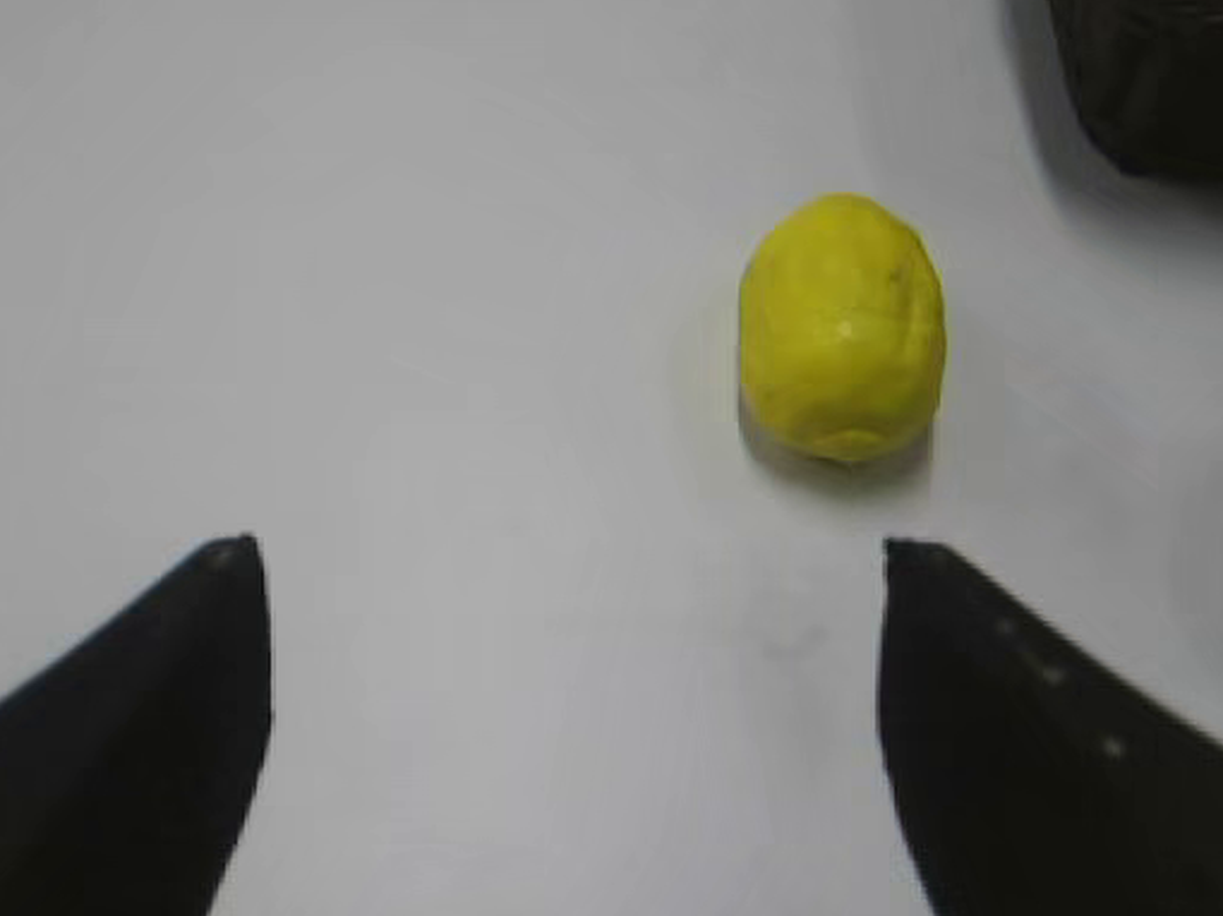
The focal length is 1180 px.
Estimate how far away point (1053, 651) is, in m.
0.093
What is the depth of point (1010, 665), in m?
0.091
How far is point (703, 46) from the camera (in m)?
0.470
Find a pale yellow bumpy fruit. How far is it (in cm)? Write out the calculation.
Location: (845, 329)
Edge pixels: (842, 193), (842, 463)
Size in the image = 463 - 193 = 270 px
Actual size ~ 7.6 cm
Distance = focal length * actual size / size in the image = 1180 * 7.6 / 270 = 33.2 cm
